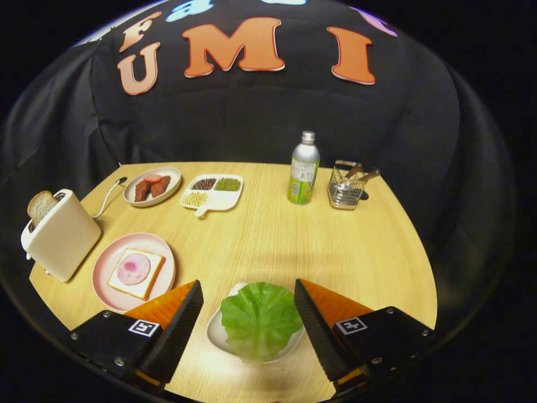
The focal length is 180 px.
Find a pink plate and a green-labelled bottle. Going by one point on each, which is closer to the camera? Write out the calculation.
Pink plate: at (106, 267), depth ≈ 28.8 cm
Green-labelled bottle: at (303, 169), depth ≈ 36.5 cm
Depths: 28.8 < 36.5
Closer: pink plate
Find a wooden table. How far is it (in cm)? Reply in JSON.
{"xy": [278, 240], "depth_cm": 36.2}
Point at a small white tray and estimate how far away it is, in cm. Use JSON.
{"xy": [217, 334], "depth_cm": 20.9}
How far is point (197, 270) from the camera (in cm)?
31.5
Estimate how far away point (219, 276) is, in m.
0.306
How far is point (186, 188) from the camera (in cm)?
53.6
